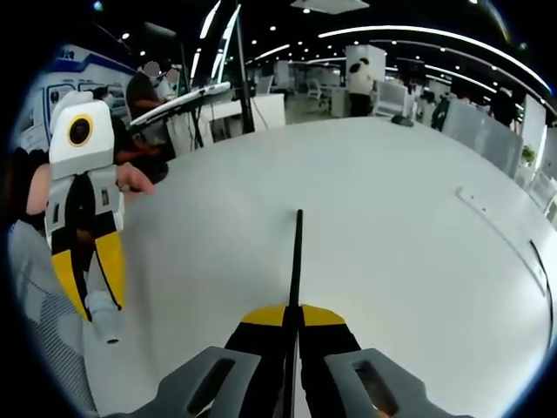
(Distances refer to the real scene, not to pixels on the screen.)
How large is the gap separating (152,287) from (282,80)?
5.55m

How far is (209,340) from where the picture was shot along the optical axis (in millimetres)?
105

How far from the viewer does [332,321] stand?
81 mm

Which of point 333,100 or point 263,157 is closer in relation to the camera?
point 263,157

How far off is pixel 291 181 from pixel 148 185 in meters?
0.18

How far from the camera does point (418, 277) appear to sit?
12.8 cm

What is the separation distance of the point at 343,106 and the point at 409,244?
3764mm

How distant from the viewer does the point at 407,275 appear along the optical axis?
132mm

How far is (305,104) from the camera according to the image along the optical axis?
13.750ft

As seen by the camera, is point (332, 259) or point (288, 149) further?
point (288, 149)

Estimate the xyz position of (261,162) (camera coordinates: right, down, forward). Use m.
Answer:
(-0.042, -0.094, 0.309)

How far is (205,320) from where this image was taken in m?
0.12

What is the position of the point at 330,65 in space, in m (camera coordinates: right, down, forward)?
(1.193, -4.060, 3.627)

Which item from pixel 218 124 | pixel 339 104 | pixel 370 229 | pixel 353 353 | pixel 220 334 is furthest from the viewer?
pixel 339 104

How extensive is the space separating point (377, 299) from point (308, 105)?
4918 millimetres

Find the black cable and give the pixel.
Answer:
[296, 252]

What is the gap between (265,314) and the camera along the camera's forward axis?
0.293 feet

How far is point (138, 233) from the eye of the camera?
0.639 ft
